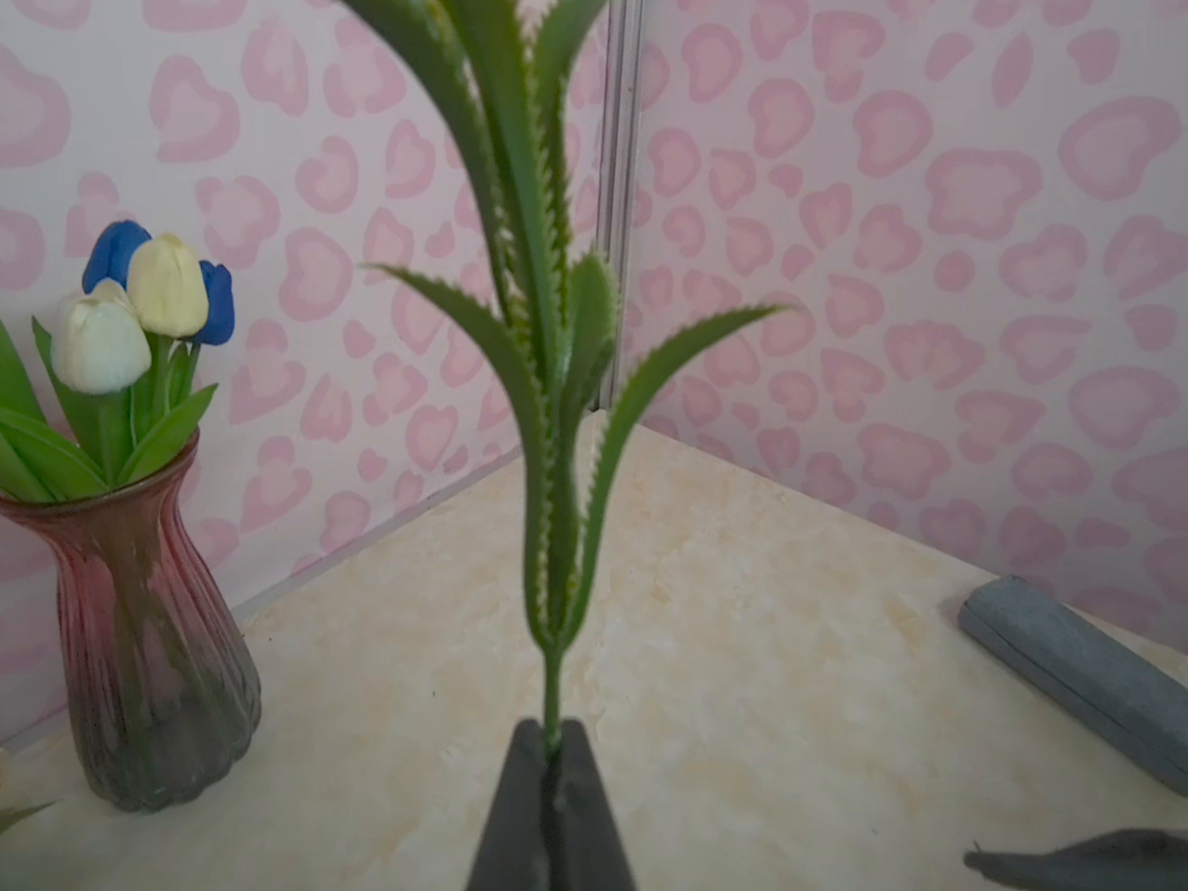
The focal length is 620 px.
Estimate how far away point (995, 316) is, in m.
0.588
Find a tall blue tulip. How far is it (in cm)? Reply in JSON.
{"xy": [218, 280], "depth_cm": 34.5}
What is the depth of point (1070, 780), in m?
0.417
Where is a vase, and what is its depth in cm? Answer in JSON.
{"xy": [162, 675], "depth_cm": 37.1}
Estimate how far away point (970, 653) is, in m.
0.508
